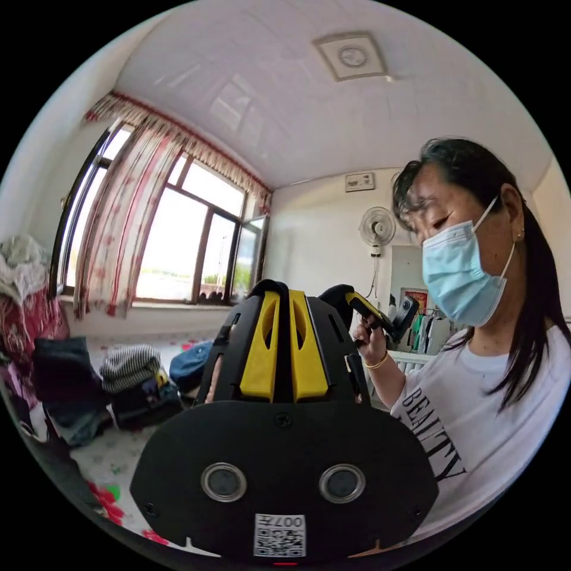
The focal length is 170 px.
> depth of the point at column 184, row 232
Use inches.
Its depth is about 86.2 in.
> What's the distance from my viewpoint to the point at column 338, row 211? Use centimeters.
Maybe 240.8 cm.
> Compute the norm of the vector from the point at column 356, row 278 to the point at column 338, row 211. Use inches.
My estimate is 43.2 in.
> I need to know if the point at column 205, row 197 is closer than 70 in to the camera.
No
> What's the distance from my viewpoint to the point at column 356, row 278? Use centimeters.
Approximately 226.1 cm.
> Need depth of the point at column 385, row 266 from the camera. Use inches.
Approximately 81.4 in.
